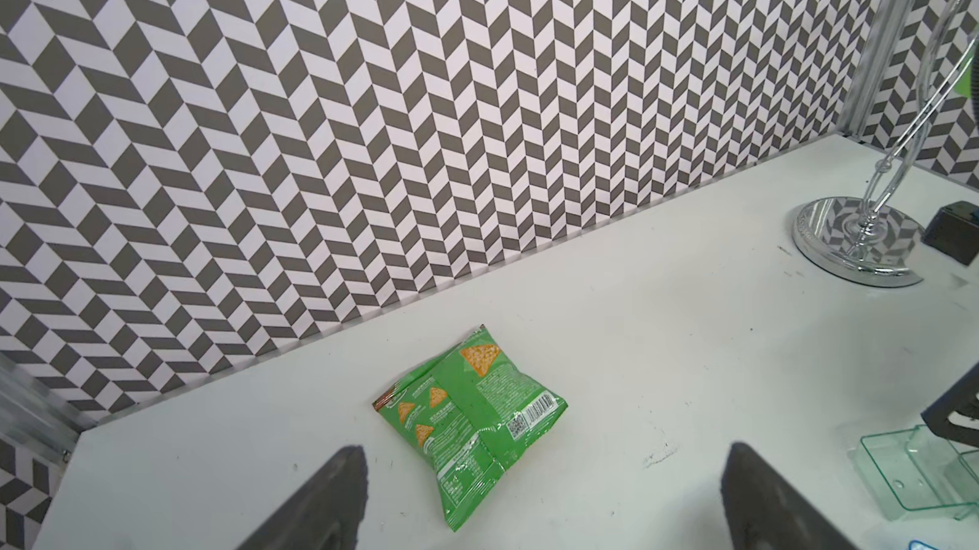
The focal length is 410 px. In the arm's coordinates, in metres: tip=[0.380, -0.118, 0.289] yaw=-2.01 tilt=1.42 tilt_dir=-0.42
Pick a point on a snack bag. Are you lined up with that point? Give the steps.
Snack bag: pixel (471, 418)
Going straight down, the gripper lands: below the picture
Gap right in the picture ≈ -0.069 m
Gap up in the picture ≈ 0.151 m
Picture right, in the arm's axes = (cos(yaw), sin(yaw)) = (cos(-2.01), sin(-2.01)) = (-0.425, -0.905)
Picture up, in the arm's axes = (-sin(yaw), cos(yaw)) = (0.905, -0.425)
Move = gap right · picture right + gap up · picture up = -0.069 · (-0.425, -0.905) + 0.151 · (0.905, -0.425) = (0.166, -0.002) m
Goal = tip + move = (0.380, -0.118) + (0.166, -0.002) = (0.546, -0.120) m
Length of the move = √(0.166² + (-0.002)²) = 0.166 m
Lined up (within 0.02 m)? 0.166 ≥ 0.02, so no
